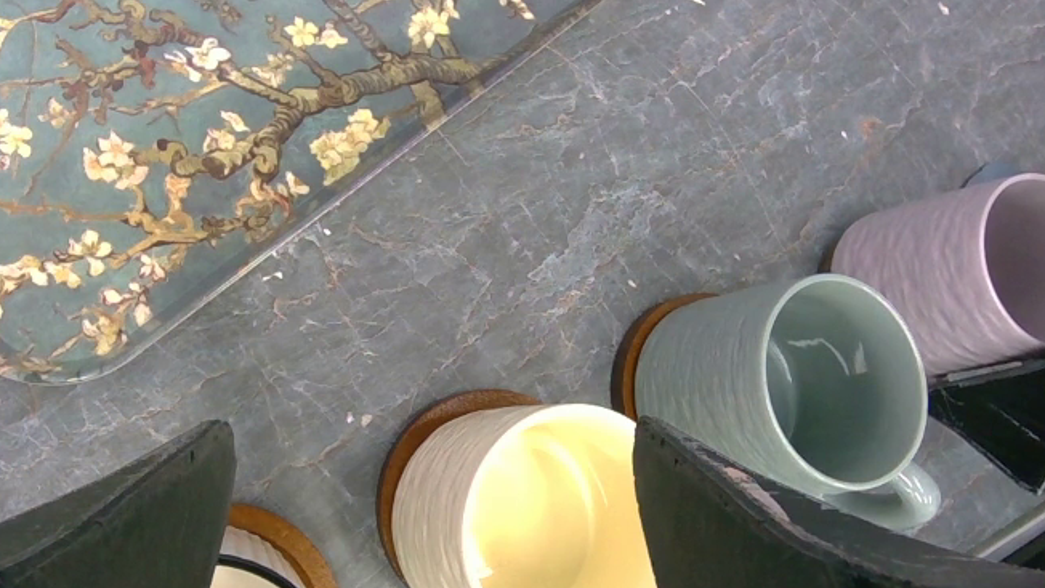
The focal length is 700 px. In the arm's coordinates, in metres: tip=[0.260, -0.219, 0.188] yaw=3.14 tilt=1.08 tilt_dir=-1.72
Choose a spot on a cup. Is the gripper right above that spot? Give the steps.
Cup: pixel (981, 257)
Where the gripper would land: (330, 457)
Error right in the picture ≈ 0.289 m
Error up in the picture ≈ 0.090 m
Picture right, in the arm's axes = (cos(yaw), sin(yaw)) = (cos(3.14), sin(3.14)) = (-1.000, 0.002)
Picture up, in the arm's axes = (-sin(yaw), cos(yaw)) = (-0.002, -1.000)
Move = error right · picture right + error up · picture up = 0.289 · (-1.000, 0.002) + 0.090 · (-0.002, -1.000) = (-0.289, -0.089) m
Goal = tip + move = (0.260, -0.219) + (-0.289, -0.089) = (-0.029, -0.308) m
Length of the move = √((-0.289)² + (-0.089)²) = 0.302 m
Lined up (within 0.02 m)? 0.302 ≥ 0.02, so no
